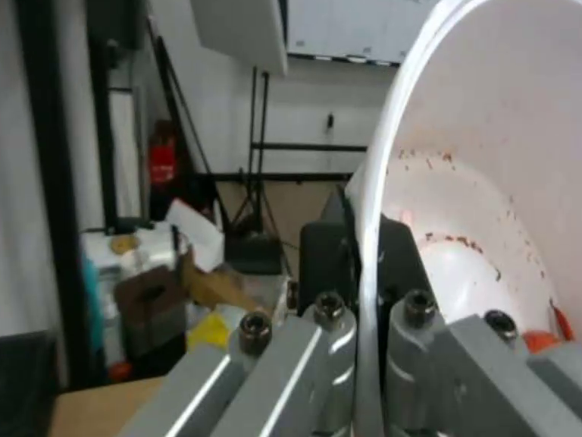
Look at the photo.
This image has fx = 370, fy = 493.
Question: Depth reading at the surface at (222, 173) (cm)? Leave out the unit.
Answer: 304

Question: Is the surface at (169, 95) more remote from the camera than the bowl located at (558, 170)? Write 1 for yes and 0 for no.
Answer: 1

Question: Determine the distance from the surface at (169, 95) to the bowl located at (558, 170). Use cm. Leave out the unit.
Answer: 252

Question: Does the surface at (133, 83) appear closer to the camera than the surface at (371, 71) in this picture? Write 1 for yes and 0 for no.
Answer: 1

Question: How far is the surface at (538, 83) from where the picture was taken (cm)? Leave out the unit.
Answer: 20

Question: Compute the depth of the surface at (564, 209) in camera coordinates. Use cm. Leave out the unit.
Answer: 22

